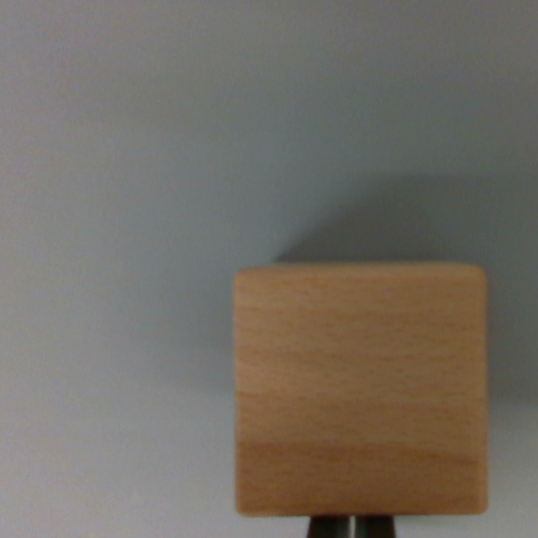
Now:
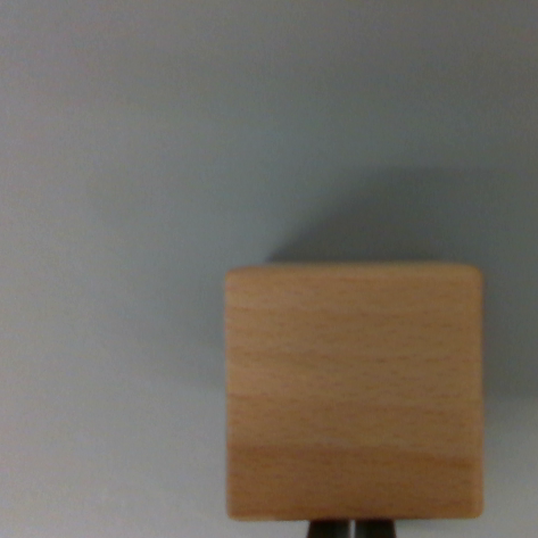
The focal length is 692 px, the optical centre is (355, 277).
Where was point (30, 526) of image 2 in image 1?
[41, 301]
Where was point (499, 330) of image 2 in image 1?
[517, 98]
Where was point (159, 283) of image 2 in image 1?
[171, 51]
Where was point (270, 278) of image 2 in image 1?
moved
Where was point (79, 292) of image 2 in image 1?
[89, 60]
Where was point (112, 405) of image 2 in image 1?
[124, 177]
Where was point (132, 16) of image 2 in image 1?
out of view
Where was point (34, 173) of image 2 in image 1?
out of view
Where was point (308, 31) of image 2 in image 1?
out of view
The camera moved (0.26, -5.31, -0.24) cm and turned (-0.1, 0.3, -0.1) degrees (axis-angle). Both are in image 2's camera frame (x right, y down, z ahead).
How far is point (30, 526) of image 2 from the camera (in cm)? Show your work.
In image 1: (41, 301)
Lens distortion: small
Corrected for the turn = (41, 301) rotated by (0.1, -0.3, 0.1) degrees = (37, 299)
Disparity in y = 299 - 526 = -227 px
Pixels from centre = 299 - 277 = 22 px
Depth = (focal length * move down - pixels from centre * move ahead) / disparity = (692 * (-5.31) - 22 * (-0.24)) / (-227) = (-3674.52 - (-5.28)) / (-227) = -3669.24 / (-227) = 16.2 cm
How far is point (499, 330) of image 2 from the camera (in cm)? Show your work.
In image 1: (517, 98)
Lens distortion: small
Corrected for the turn = (517, 98) rotated by (0.1, -0.3, 0.1) degrees = (514, 97)
Disparity in y = 97 - 330 = -233 px
Pixels from centre = 97 - 277 = -180 px
Depth = (focal length * move down - pixels from centre * move ahead) / disparity = (692 * (-5.31) - (-180) * (-0.24)) / (-233) = (-3674.52 - 43.2) / (-233) = -3717.72 / (-233) = 16.0 cm
